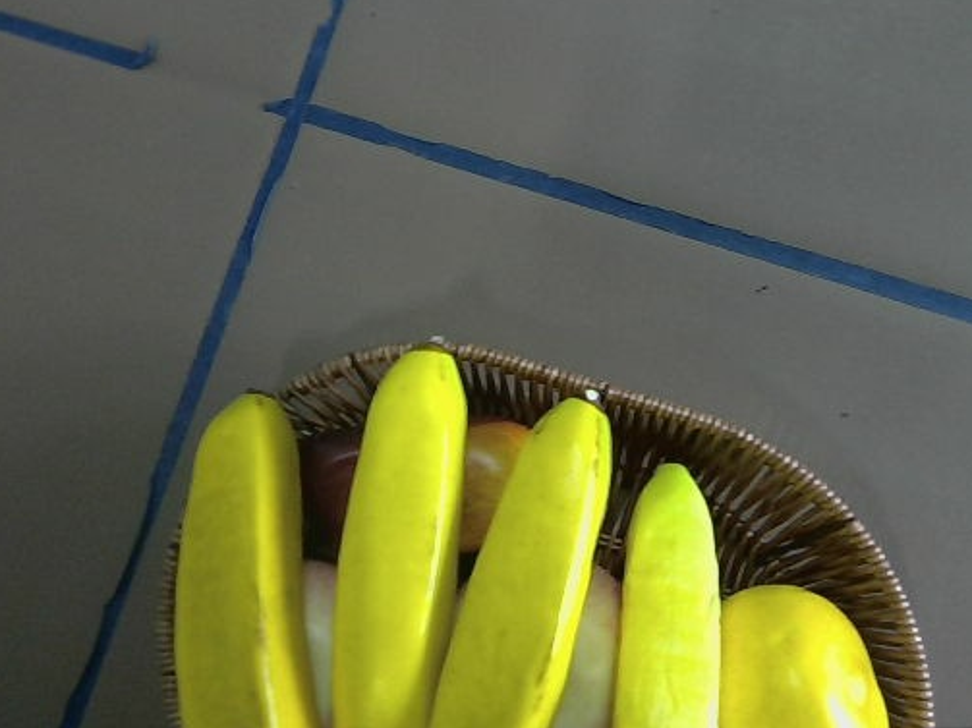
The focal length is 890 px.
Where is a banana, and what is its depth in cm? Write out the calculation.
Position in the image: (514, 634)
Endpoints: (478, 557), (588, 586)
Apparent size = sqrt((588 - 478)^2 + (586 - 557)^2) = 114 px
Real size ≈ 3.9 cm
Depth = focal length * real size / apparent size = 890 * 3.9 / 114 = 30.4 cm
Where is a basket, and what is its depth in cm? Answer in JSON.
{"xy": [785, 528], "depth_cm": 36.5}
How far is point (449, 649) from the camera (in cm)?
29.8
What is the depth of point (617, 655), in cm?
31.6
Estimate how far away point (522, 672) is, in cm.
28.8
